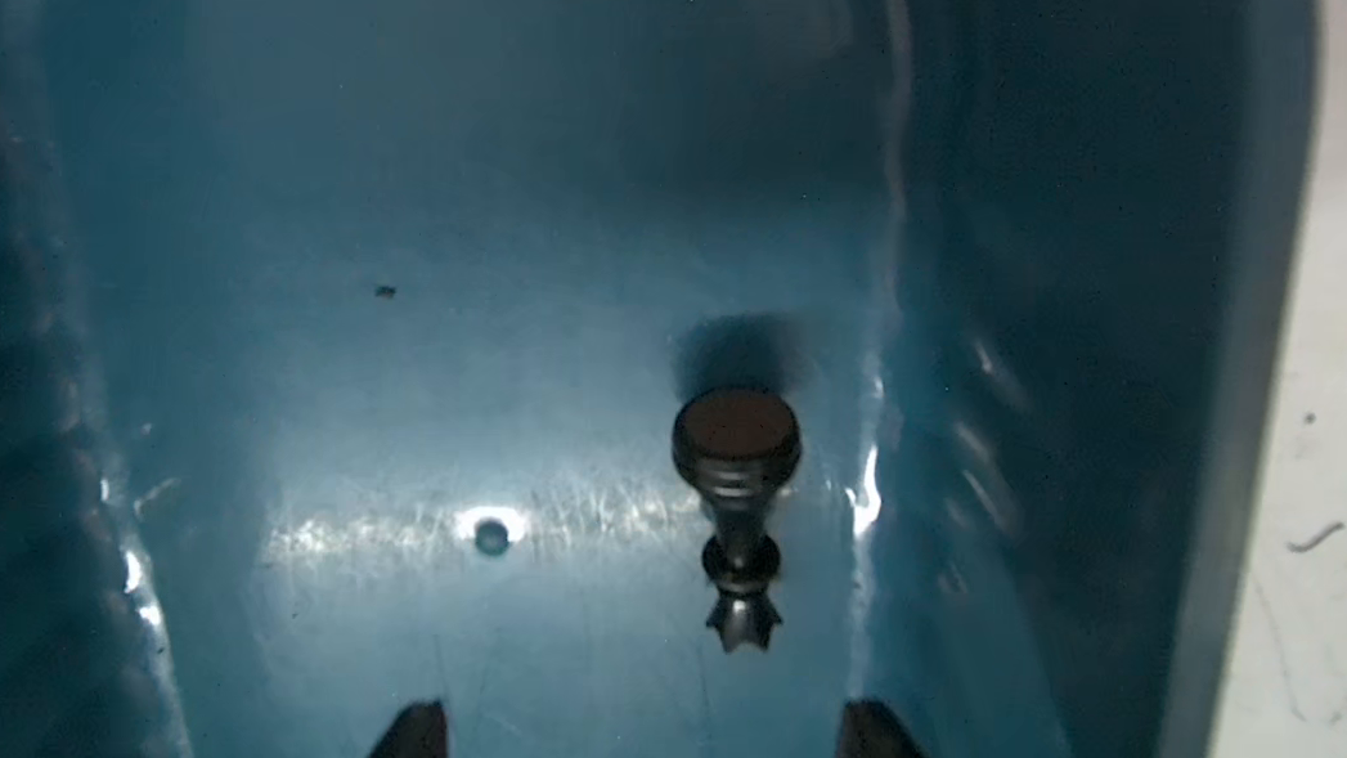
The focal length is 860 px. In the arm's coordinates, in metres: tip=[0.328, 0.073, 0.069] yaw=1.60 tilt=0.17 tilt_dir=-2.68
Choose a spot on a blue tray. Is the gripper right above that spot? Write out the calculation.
Blue tray: at (1222, 111)
Going straight down, the gripper lands at: (654, 476)
Error right in the picture ≈ 0.046 m
Error up in the picture ≈ 0.067 m
Picture right, in the arm's axes = (cos(yaw), sin(yaw)) = (cos(1.60), sin(1.60)) = (-0.029, 1.000)
Picture up, in the arm's axes = (-sin(yaw), cos(yaw)) = (-1.000, -0.029)
Move = error right × picture right + error up × picture up = 0.046 × (-0.029, 1.000) + 0.067 × (-1.000, -0.029) = (-0.068, 0.044) m
Target = tip + move = (0.328, 0.073) + (-0.068, 0.044) = (0.260, 0.117) m
Length of the move = √((-0.068)² + 0.044²) = 0.081 m
Lined up (within 0.02 m)? 0.081 ≥ 0.02, so no
